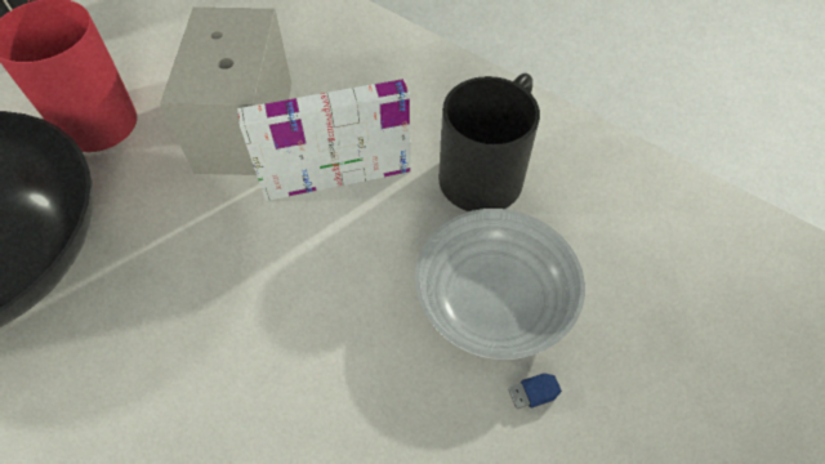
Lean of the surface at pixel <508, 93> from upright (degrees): 0
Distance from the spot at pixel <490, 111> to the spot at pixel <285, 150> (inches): 6
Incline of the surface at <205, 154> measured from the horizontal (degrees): 90
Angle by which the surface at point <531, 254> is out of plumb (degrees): 51
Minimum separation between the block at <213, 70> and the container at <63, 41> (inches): 2
